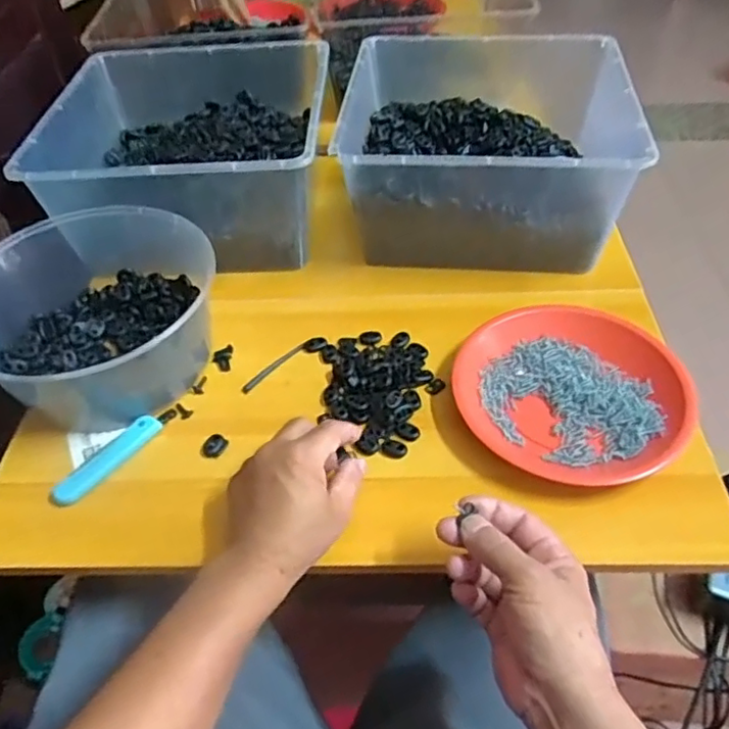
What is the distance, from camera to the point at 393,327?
63.7cm

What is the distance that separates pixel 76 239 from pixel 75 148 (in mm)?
119

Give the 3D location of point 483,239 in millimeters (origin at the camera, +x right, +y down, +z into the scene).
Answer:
(123, -129, 652)

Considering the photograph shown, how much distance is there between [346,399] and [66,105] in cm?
48.7

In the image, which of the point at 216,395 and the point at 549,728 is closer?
the point at 549,728

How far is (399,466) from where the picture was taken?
523 mm

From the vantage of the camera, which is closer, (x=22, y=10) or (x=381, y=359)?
(x=381, y=359)

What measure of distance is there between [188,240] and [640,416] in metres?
0.444

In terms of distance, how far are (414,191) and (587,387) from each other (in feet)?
0.828

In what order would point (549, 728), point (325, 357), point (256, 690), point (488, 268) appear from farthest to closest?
point (488, 268) > point (325, 357) > point (256, 690) > point (549, 728)

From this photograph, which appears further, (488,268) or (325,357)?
(488,268)

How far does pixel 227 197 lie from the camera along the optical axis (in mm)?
671

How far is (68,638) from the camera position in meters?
0.522

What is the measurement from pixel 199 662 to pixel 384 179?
45.7 centimetres

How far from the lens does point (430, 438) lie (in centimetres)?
53.8

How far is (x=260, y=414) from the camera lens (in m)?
0.571

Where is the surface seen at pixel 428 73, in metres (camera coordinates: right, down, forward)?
(0.095, -0.433, 0.940)

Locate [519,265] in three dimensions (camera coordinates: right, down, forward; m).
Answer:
(0.167, -0.106, 0.682)

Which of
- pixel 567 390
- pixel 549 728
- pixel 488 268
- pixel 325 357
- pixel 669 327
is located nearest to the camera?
pixel 549 728

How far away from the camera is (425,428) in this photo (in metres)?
0.545

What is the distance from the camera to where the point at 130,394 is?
0.557 m

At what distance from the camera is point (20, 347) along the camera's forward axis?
600mm

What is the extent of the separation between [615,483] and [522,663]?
7.20 inches
